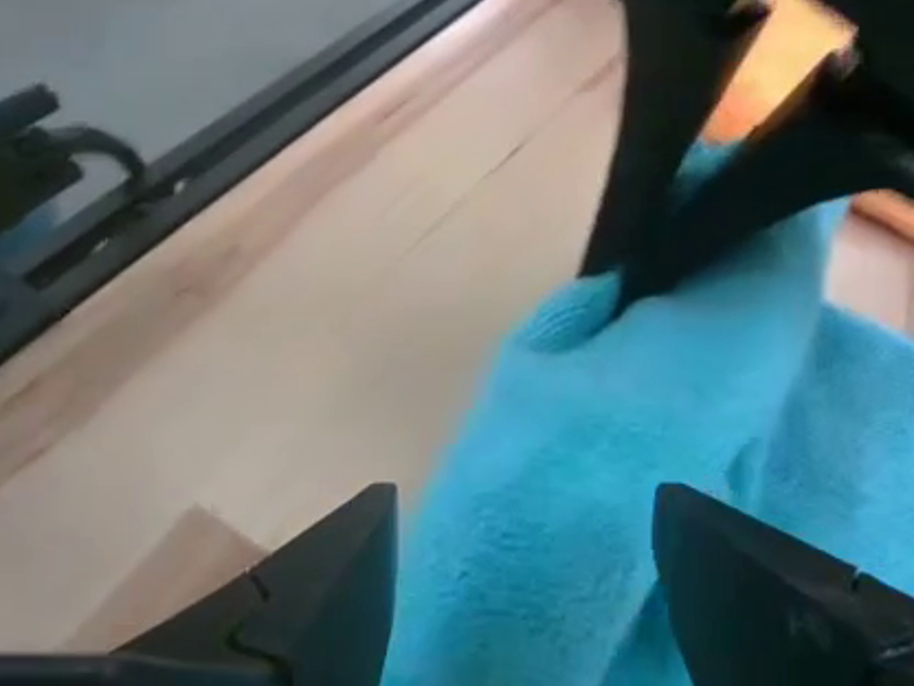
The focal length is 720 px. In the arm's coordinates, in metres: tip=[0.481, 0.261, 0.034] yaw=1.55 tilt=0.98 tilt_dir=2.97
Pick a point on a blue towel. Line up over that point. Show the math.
Blue towel: at (567, 559)
Going straight down, the gripper lands at: (492, 558)
Offset right in the image ≈ 0.013 m
Offset up in the image ≈ -0.001 m
Image right, in the arm's axes = (cos(yaw), sin(yaw)) = (cos(1.55), sin(1.55)) = (0.021, 1.000)
Image up, in the arm's axes = (-sin(yaw), cos(yaw)) = (-1.000, 0.021)
Move = offset right × image right + offset up × image up = 0.013 × (0.021, 1.000) + (-0.001) × (-1.000, 0.021) = (0.001, 0.013) m
Target = tip + move = (0.481, 0.261) + (0.001, 0.013) = (0.482, 0.274) m
Length of the move = √(0.001² + 0.013²) = 0.013 m
Lined up to begin with (within 0.02 m)? 0.013 < 0.02, so yes
